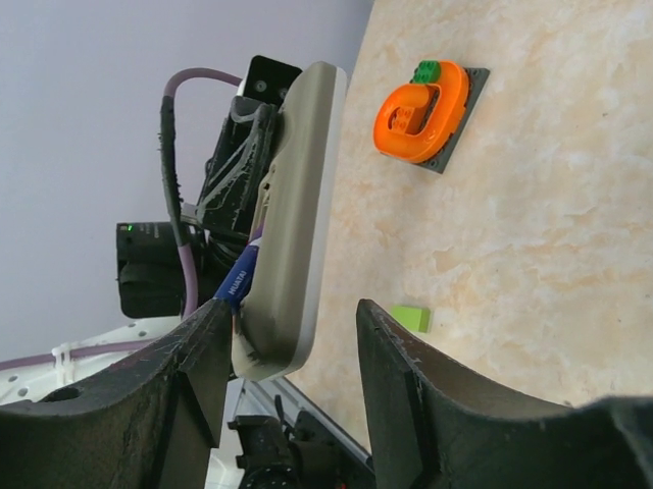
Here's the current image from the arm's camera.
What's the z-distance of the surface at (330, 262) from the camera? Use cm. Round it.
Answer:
69 cm
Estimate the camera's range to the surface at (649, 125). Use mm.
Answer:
362 mm
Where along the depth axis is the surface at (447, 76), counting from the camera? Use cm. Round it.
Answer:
54 cm
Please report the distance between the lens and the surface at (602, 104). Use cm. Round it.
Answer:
40 cm
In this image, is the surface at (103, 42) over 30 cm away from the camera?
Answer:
yes
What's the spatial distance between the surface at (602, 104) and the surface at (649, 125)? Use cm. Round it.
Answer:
5 cm
